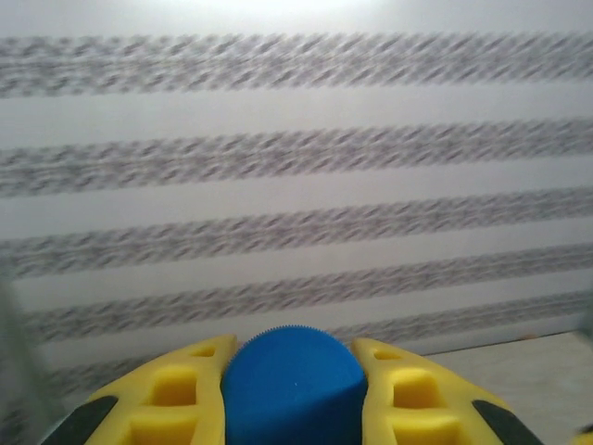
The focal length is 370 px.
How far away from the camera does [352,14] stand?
0.504m

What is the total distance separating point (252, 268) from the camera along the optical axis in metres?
0.649

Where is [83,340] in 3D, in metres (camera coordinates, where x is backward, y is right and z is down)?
(-0.643, -0.368, 0.205)

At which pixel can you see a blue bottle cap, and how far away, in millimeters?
(292, 390), 68 millimeters

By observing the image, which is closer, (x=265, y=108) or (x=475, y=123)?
(x=265, y=108)

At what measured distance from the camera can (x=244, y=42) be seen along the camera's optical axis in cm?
49.2

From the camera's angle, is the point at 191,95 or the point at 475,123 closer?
the point at 191,95

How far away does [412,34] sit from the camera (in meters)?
0.531

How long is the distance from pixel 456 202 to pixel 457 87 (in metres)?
0.205

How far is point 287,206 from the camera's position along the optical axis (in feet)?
2.000

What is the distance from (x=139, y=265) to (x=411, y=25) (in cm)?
56.2

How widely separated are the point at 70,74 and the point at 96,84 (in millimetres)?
32

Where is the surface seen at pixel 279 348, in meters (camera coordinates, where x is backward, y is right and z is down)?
(-0.077, -0.002, 0.026)

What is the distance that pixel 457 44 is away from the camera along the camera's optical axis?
550mm

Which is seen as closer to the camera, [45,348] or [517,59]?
[517,59]

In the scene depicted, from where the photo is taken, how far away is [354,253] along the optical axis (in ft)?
2.222

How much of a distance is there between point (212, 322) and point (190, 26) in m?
0.487

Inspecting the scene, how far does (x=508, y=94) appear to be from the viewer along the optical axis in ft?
1.966
